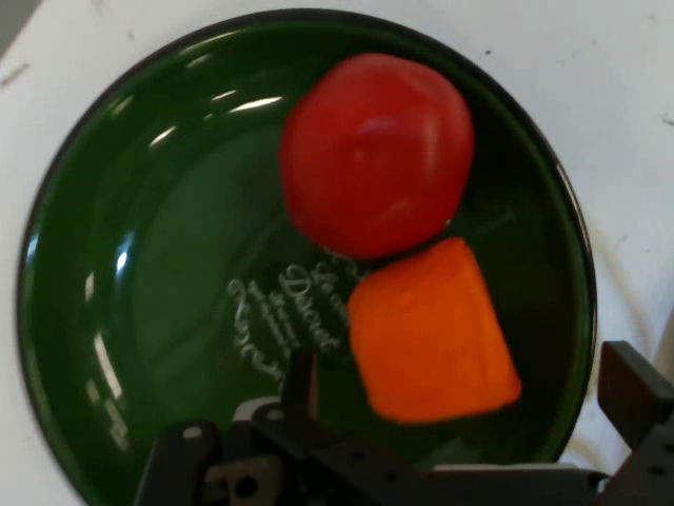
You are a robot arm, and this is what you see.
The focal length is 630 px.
In the real world, how wide is the red tomato? No need to be exact. The red tomato: about 6 cm.
In the real world, how wide is the orange carrot chunk? No need to be exact. The orange carrot chunk: about 5 cm.
Which is the more faraway one, the dark green plate or the orange carrot chunk? Probably the dark green plate.
